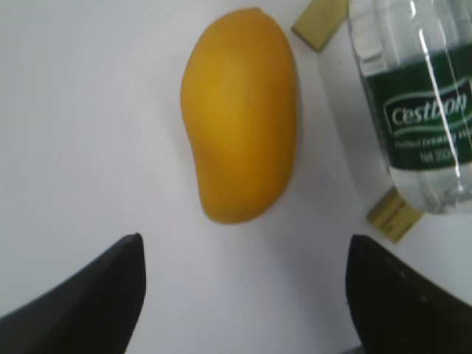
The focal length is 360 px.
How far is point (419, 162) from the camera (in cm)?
18.5
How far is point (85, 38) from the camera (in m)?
0.23
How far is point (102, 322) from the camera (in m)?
0.09
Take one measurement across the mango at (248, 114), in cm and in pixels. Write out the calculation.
Physical size ≈ 6.2 cm
Edges: (183, 117), (297, 113)
Apparent size = √((297 − 183)² + (117 − 113)²) = 114 px
